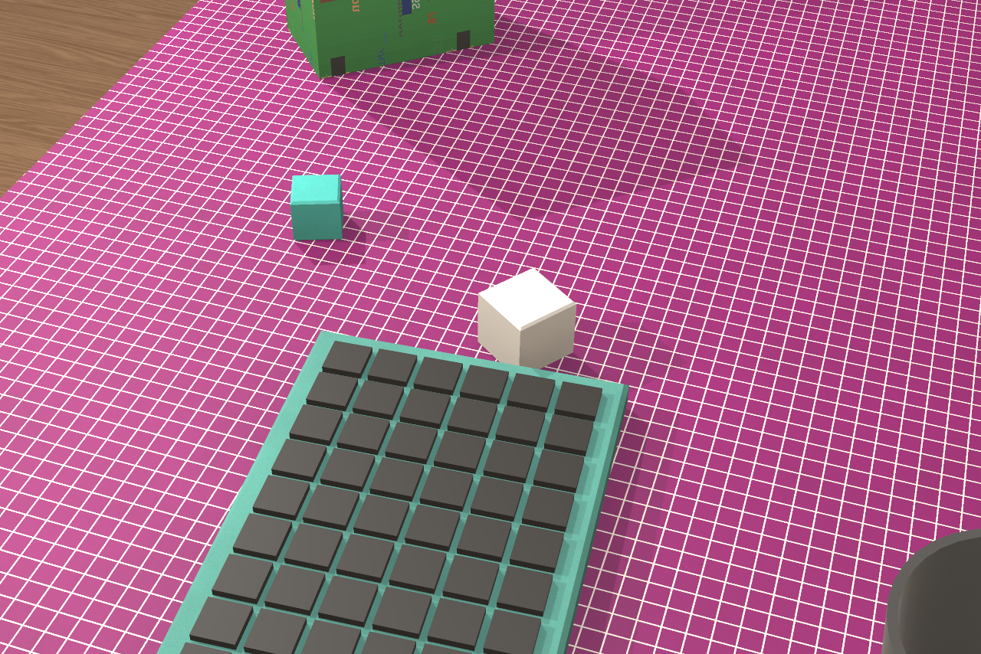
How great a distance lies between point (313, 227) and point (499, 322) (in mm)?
118

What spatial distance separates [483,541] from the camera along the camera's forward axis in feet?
1.582

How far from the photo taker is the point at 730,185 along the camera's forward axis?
673mm

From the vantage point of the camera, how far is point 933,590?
0.397 meters

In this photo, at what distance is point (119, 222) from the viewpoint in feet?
2.115

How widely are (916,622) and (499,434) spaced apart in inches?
6.96

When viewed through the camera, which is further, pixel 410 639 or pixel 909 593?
pixel 410 639

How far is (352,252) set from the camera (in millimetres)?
630

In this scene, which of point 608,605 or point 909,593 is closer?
point 909,593

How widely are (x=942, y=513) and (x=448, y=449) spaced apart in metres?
0.188

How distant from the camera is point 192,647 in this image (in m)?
0.447

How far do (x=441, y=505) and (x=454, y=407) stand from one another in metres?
0.049

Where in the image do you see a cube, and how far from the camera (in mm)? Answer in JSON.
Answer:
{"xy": [526, 321], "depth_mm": 552}

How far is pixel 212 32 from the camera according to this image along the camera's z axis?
0.777m

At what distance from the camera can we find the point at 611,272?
2.039ft

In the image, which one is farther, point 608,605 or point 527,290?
point 527,290

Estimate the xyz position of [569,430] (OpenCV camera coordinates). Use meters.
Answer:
(0.030, 0.039, 0.523)

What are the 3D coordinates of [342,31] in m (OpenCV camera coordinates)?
(-0.078, -0.157, 0.728)
